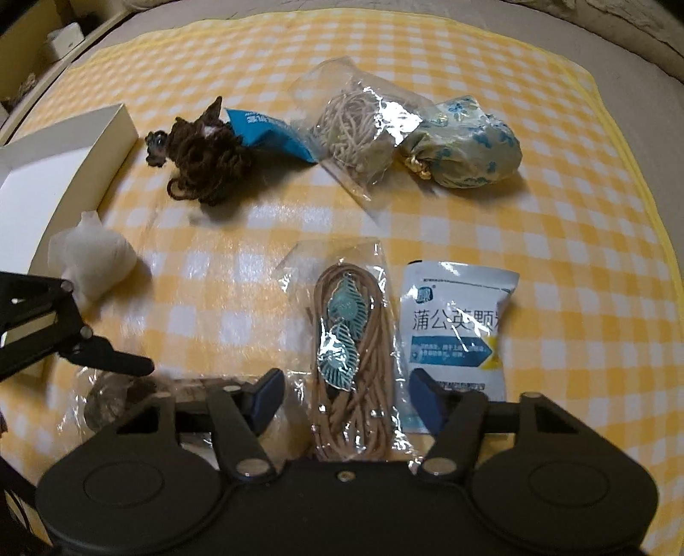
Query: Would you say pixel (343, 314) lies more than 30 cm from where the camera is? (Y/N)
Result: N
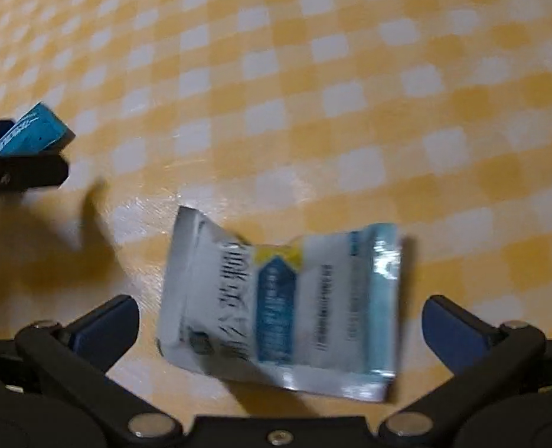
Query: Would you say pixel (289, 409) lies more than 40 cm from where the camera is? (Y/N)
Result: N
